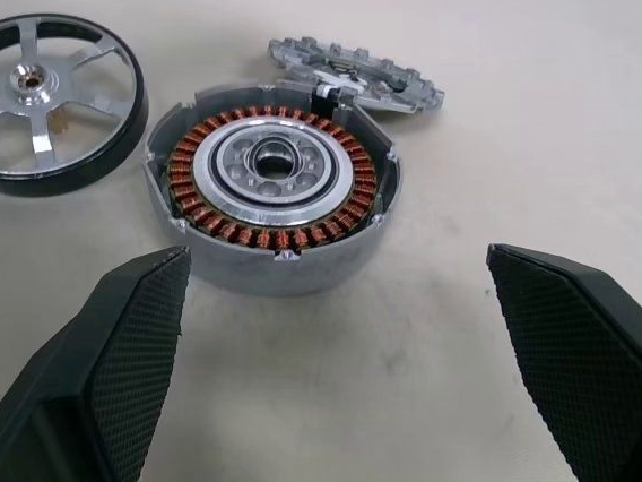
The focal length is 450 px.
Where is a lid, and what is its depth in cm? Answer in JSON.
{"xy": [380, 85], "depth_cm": 19.1}
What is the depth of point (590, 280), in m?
0.073
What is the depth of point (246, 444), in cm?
11.1
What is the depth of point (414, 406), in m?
0.120
